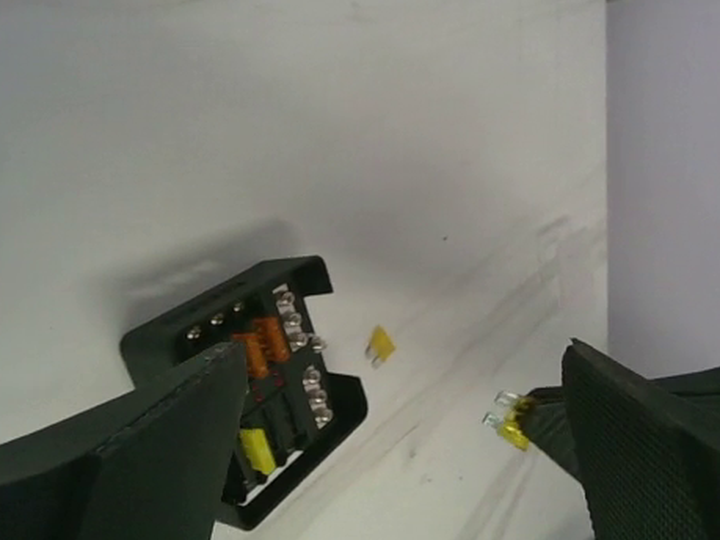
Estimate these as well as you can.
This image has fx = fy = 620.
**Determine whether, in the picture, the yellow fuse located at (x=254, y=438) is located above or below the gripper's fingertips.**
below

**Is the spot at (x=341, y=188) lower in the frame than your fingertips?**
no

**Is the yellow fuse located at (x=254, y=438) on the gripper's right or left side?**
left

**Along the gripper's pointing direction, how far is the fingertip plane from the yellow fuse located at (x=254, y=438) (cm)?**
approximately 2.3 cm

